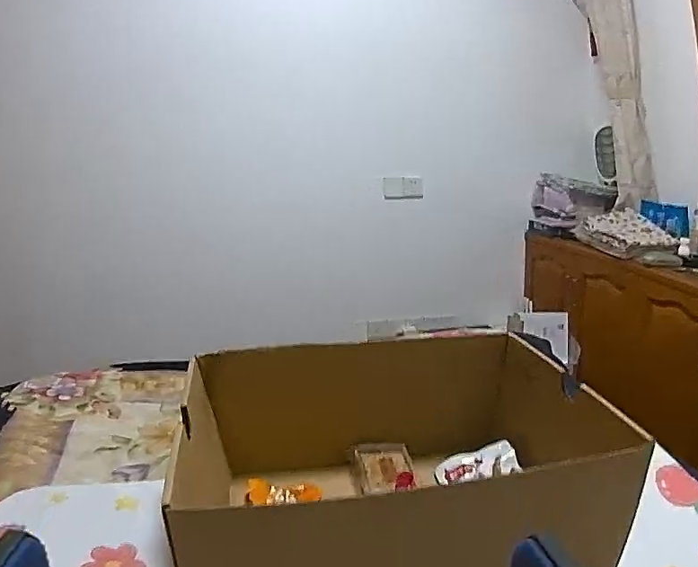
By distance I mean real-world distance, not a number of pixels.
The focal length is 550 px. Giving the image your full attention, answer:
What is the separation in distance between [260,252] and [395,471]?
1.789 metres

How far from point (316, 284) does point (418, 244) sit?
46.4 cm

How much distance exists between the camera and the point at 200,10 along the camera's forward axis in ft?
6.302

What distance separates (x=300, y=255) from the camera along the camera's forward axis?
2.231m

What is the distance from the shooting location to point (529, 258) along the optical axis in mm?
2426

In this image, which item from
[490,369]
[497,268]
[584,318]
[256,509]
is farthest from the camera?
[497,268]

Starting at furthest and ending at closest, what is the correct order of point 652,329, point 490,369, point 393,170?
1. point 393,170
2. point 652,329
3. point 490,369

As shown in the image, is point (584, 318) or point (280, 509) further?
point (584, 318)

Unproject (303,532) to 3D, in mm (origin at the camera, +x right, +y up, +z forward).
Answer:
(-22, -127, 263)

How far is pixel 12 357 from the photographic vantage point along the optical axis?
2.015 meters

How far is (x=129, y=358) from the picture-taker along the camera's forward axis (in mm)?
2145

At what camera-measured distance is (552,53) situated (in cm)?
228.0

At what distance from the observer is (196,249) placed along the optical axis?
83.61 inches

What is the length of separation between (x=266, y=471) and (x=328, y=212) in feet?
5.843

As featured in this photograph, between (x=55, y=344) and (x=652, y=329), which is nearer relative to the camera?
(x=652, y=329)

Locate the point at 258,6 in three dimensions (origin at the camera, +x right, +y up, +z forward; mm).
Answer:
(-318, 1106, 1969)

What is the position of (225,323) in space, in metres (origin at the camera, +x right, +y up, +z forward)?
(-0.505, -0.157, 2.215)

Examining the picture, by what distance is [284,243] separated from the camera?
2202mm

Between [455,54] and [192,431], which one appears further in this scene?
[455,54]

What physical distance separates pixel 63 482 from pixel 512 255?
2092mm

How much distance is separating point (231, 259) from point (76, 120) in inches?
33.07

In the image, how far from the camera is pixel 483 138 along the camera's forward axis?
229.8 cm

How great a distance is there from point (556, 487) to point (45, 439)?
3.398ft
